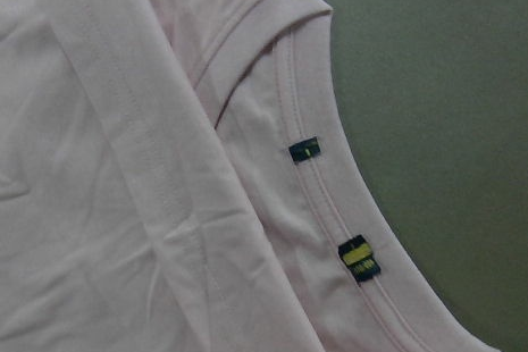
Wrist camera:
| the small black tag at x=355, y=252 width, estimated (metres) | 0.011 |
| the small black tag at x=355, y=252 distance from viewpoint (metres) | 0.215 |
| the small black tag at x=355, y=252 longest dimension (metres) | 0.017 |
